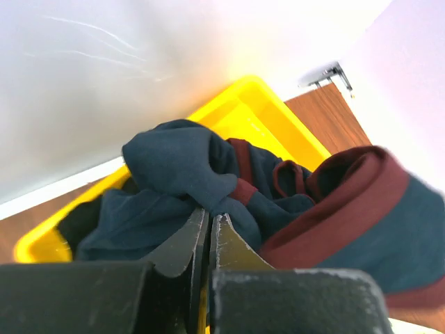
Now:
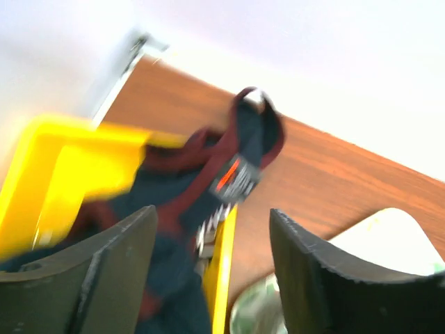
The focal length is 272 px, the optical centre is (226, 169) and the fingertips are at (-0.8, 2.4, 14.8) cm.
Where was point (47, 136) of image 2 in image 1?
[252, 91]
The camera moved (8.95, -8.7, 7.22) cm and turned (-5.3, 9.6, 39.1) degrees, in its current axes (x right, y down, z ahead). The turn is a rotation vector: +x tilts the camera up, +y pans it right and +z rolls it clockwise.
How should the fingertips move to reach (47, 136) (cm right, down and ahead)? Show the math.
Same point in image 1: (252, 91)
Lens distortion: small
With the camera's turn undone = (252, 91) rotated by (5.3, -9.6, -39.1) degrees = (144, 80)
Shift in x = 144 - 47 = 97 px
Pixels from centre = 144 - 226 = -82 px
Depth = (focal length × move right - pixels from centre × move ahead) / shift = (272 × 8.95 - (-82) × 7.22) / 97 = (2434.4 - (-592.04)) / 97 = 3026.44 / 97 = 31.2 cm
Right of the camera ≈ -20.9 cm
Down from the camera ≈ -3.9 cm
From the fingertips = (right, down, depth) - fingertips = (-20.9, -3.9, 31.2) - (-0.8, 2.4, 14.8) = (-20.1, -6.3, 16.4) cm
Would the fingertips close on that exact spot? no
